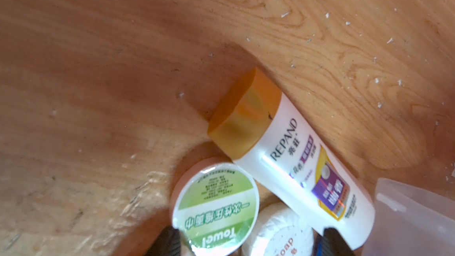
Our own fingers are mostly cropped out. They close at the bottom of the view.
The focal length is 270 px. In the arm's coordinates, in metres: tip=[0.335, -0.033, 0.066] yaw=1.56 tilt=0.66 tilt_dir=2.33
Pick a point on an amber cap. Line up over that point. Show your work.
Amber cap: pixel (246, 109)
Going straight down, the gripper lands at: (215, 198)
Gap right in the image ≈ 0.010 m
Gap up in the image ≈ 0.042 m
Image right, in the arm's axes = (cos(yaw), sin(yaw)) = (cos(1.56), sin(1.56)) = (0.011, 1.000)
Image up, in the arm's axes = (-sin(yaw), cos(yaw)) = (-1.000, 0.011)
Move = gap right * image right + gap up * image up = 0.010 * (0.011, 1.000) + 0.042 * (-1.000, 0.011) = (-0.042, 0.010) m
Goal = tip + move = (0.335, -0.033) + (-0.042, 0.010) = (0.293, -0.023) m
Length of the move = sqrt((-0.042)^2 + 0.010^2) = 0.043 m
Lined up before moving (within 0.02 m)? 0.043 >= 0.02, so no
